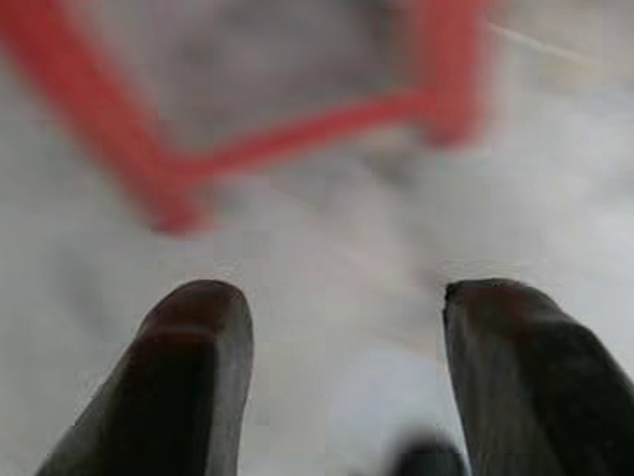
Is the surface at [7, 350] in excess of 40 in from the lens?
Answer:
No.
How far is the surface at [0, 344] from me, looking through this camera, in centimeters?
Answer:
Its depth is about 69.5 cm.
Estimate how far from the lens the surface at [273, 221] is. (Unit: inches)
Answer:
26.7 in.
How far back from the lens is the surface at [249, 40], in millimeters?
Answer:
I'd estimate 737 mm.
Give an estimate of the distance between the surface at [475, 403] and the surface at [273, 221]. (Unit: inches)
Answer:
Just about 23.4 in.
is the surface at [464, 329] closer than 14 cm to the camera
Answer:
Yes.
